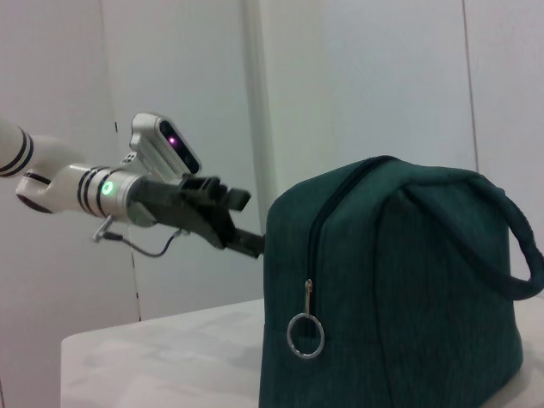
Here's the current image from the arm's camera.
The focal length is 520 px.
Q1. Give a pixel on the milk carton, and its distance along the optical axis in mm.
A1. not in this picture

